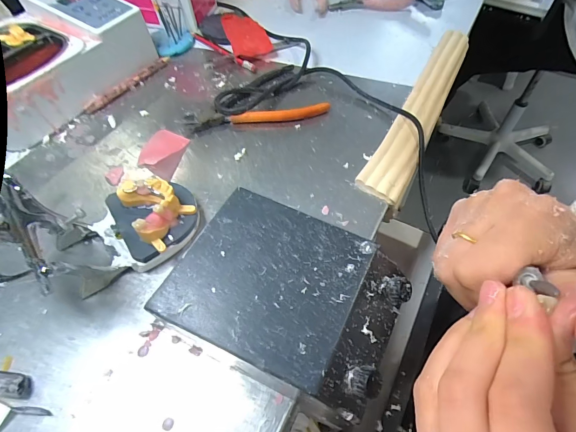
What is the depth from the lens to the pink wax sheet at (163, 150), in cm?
32.2
